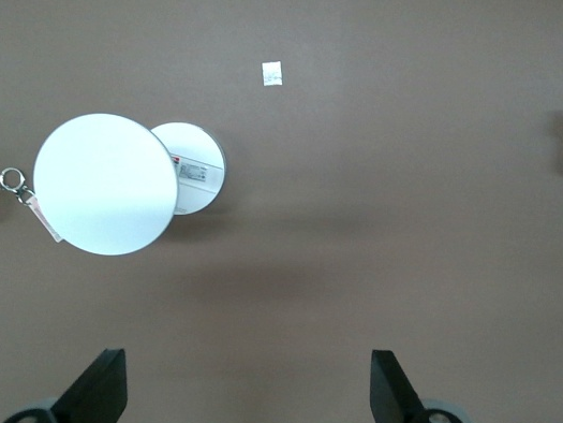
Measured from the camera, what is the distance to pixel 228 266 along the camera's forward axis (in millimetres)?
587

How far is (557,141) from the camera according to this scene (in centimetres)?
58.7

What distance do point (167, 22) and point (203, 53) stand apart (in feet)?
0.190

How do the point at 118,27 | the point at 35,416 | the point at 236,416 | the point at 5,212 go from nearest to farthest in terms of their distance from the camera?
1. the point at 35,416
2. the point at 118,27
3. the point at 5,212
4. the point at 236,416

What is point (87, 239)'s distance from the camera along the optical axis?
0.344 m

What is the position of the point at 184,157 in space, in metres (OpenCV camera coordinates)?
(-0.123, -0.069, 0.526)

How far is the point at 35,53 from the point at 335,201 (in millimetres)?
434

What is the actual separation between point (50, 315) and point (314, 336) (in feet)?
1.240

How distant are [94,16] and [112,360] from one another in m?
0.508

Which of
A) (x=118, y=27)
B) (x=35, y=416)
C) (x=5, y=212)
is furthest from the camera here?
(x=5, y=212)

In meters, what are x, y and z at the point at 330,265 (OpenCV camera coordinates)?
(0.070, 0.077, 0.598)

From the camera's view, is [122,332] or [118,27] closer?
[118,27]

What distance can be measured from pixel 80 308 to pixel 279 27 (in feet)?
1.546

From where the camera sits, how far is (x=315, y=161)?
56.8 centimetres

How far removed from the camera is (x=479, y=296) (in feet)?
2.048

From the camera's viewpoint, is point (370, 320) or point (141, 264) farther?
point (370, 320)

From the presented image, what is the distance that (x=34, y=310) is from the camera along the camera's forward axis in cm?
57.9

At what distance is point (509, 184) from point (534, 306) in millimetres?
196

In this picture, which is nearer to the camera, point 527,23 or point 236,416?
point 527,23

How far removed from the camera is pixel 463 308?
2.053 ft

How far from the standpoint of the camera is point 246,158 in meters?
0.560

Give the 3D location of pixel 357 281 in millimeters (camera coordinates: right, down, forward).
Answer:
(110, 101, 605)

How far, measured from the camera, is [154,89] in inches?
21.03
